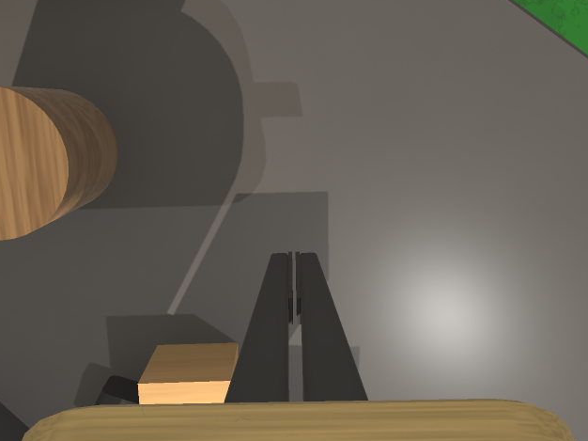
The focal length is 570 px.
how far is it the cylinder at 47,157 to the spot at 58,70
7 cm
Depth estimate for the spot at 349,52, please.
24 cm
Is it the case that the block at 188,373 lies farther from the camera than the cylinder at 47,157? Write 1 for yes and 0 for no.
1
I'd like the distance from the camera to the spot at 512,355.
26 cm
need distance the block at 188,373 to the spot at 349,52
15 cm
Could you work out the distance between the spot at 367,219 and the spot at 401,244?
2 cm
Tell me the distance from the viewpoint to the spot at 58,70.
23 cm
